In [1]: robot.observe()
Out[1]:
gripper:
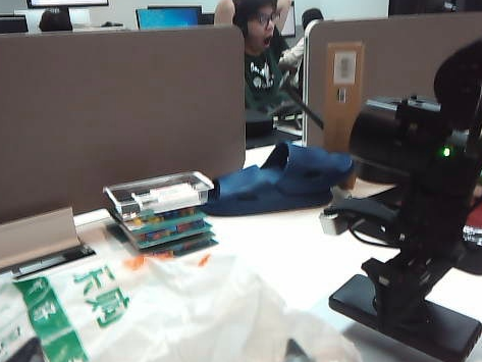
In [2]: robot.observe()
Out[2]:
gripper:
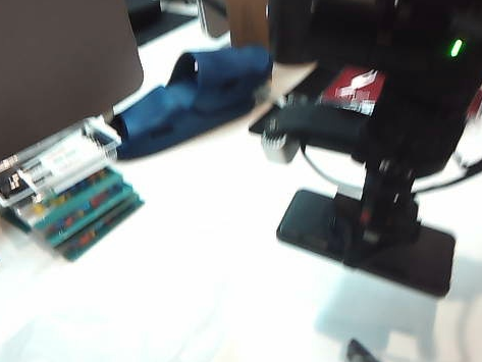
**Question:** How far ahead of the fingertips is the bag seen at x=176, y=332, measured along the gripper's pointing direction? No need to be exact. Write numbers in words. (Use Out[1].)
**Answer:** thirteen centimetres

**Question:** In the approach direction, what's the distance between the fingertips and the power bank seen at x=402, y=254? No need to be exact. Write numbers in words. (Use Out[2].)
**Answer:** twenty-three centimetres

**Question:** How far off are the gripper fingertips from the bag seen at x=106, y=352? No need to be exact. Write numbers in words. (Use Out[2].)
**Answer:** thirty-nine centimetres

